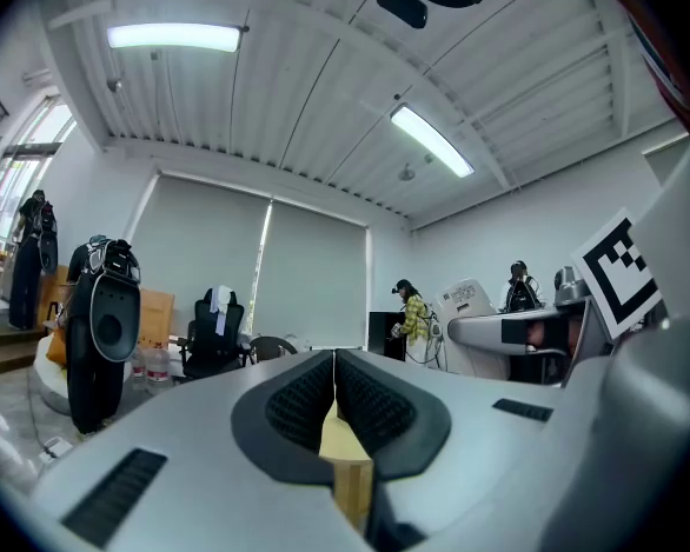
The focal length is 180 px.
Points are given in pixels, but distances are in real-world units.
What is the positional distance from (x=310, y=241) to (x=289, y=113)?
1927 mm

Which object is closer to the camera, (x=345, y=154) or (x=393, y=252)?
(x=345, y=154)

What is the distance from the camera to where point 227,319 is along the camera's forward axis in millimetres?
1850

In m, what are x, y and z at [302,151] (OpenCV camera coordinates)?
(-0.593, -1.760, 2.131)

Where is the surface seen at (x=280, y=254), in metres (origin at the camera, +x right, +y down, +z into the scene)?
(-1.014, -0.331, 2.691)

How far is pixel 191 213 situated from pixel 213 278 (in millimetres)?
1046

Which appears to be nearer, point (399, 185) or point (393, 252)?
point (399, 185)

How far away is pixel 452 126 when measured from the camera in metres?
1.54

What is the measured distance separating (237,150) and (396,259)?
3.50m

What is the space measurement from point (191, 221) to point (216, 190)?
25.31 inches

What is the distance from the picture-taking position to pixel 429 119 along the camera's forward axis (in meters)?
1.53

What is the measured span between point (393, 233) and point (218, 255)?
333.9 centimetres

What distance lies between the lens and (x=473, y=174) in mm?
2275

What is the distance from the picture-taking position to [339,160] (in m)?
2.32

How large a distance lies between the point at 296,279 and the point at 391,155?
235.4 cm

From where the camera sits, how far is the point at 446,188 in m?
2.74

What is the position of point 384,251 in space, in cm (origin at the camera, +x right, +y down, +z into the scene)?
(80.4, -49.8, 355.5)

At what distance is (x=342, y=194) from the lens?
3073 millimetres

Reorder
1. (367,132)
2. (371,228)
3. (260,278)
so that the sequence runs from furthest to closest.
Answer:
1. (371,228)
2. (260,278)
3. (367,132)

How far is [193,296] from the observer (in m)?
1.97

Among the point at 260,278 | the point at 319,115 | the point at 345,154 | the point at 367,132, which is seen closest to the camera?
the point at 319,115

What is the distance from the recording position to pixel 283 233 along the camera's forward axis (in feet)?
8.99
